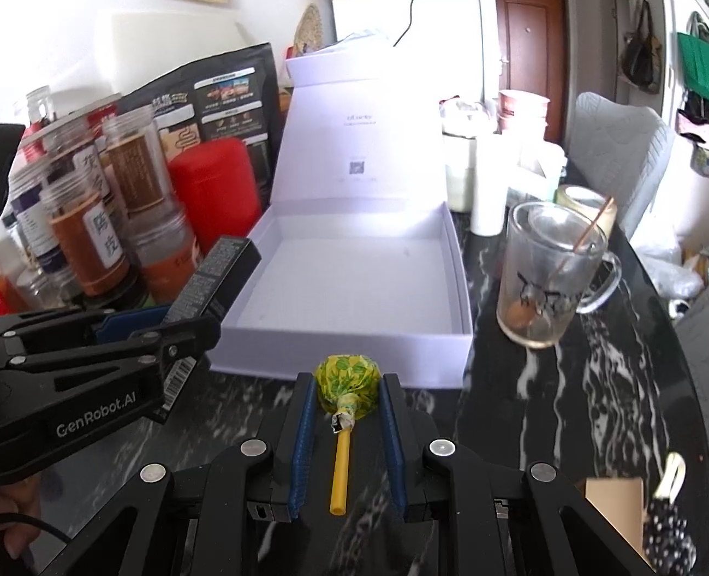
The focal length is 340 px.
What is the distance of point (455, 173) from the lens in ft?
1.411

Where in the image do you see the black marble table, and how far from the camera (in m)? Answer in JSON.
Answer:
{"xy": [601, 386], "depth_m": 0.228}

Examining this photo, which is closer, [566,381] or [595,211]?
[566,381]

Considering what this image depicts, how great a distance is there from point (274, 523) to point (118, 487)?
0.140 meters

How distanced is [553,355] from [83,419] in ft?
1.069

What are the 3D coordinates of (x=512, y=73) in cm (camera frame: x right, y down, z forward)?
(172.3, -233.5, 281.9)

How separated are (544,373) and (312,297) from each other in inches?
9.42

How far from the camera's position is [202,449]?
221mm

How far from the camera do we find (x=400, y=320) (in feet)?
1.031

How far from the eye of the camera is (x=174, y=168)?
32.4 centimetres

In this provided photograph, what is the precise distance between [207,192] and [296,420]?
32.3 centimetres

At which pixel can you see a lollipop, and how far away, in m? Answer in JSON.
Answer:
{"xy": [347, 383], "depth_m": 0.112}

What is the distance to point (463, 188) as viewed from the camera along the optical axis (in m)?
0.440

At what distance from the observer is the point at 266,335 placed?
244 mm

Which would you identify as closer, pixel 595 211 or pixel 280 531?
pixel 280 531

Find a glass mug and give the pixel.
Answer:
(546, 277)

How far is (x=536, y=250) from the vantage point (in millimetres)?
216

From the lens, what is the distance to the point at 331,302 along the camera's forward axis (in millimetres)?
343

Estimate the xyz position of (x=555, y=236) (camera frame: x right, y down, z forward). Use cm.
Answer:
(17.8, -4.7, 25.7)

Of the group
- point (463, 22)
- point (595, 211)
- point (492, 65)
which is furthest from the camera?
point (492, 65)
